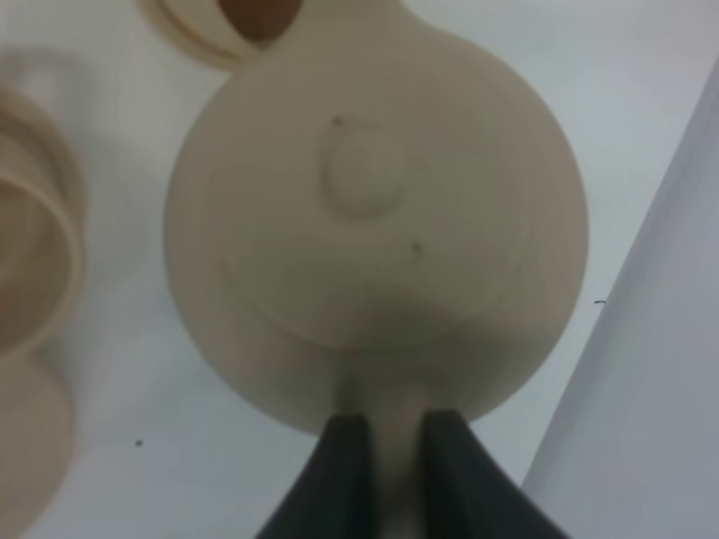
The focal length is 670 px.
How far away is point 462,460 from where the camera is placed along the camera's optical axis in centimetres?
9.5

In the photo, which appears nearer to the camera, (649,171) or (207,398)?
(207,398)

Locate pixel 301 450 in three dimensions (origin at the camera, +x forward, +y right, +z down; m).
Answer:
(0.314, -0.026, 0.082)

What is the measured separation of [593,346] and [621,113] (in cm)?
15.6

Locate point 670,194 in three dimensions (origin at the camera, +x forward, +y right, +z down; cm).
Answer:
(39.7, 18.1, -4.6)

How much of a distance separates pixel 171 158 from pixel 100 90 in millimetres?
30

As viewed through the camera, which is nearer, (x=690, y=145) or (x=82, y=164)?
(x=82, y=164)

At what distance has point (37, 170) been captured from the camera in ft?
0.555

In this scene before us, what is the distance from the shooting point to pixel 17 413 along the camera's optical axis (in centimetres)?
21.6

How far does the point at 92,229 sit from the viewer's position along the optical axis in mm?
207

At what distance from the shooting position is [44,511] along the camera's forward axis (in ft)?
0.808

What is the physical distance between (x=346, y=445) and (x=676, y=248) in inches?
13.92

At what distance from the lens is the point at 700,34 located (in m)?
0.350

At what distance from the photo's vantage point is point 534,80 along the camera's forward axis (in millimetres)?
287

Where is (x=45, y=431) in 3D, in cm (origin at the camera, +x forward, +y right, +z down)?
(22.5, -10.2, 5.2)

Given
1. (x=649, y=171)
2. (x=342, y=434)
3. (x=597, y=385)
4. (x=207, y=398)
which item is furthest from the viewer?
(x=597, y=385)

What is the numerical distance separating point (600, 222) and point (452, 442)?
30.3 cm

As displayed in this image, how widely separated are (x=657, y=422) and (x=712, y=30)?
221mm

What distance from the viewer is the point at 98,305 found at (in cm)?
22.0

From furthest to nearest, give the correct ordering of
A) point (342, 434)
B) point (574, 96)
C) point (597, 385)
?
point (597, 385), point (574, 96), point (342, 434)

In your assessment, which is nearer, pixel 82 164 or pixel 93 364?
pixel 82 164

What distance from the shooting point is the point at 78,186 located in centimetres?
19.7

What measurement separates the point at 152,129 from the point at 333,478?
14.3 cm
